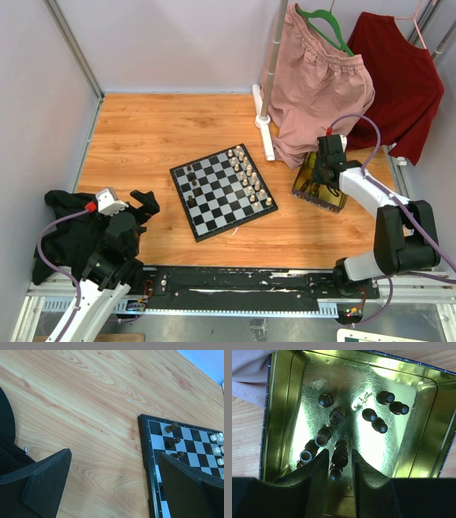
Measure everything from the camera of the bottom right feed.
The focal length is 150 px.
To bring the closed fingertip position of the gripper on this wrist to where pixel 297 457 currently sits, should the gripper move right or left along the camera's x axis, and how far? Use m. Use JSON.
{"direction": "left", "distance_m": 0.057}

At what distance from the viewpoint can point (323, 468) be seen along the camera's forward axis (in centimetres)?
11.2

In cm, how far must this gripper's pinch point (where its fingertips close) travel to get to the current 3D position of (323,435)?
2.6

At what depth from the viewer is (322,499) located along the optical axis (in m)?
0.107

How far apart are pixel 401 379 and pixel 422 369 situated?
25 mm

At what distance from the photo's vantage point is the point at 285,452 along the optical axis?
0.191 m

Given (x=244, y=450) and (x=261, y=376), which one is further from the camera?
(x=244, y=450)

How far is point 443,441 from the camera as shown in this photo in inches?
5.79

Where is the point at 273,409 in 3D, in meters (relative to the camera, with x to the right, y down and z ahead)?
(-0.065, -0.022, 0.139)

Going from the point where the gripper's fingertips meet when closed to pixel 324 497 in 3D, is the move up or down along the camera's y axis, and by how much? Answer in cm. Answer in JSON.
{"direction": "down", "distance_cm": 3.1}

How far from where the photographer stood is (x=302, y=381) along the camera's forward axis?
0.174 meters

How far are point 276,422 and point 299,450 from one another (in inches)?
2.12

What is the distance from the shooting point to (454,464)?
0.198 metres

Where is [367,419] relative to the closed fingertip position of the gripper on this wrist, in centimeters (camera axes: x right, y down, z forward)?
(2.9, -3.4, 1.3)

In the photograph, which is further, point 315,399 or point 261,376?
point 315,399

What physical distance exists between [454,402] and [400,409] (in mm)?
49

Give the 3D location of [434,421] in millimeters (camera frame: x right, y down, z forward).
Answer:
(101, -14, 167)

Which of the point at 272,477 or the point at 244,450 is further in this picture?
the point at 244,450

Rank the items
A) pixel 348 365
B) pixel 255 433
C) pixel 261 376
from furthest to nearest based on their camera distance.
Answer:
pixel 255 433 > pixel 348 365 > pixel 261 376

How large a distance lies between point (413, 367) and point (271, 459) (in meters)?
0.176

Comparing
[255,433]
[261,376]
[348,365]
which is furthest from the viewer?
[255,433]

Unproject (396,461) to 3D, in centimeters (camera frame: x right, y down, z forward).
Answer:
(6.9, 3.6, 19.7)

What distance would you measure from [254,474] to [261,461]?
0.084 m

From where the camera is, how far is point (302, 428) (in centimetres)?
18.8

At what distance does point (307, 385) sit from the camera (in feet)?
0.575

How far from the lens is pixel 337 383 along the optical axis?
0.572 ft

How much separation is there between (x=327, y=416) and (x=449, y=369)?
15.4 cm
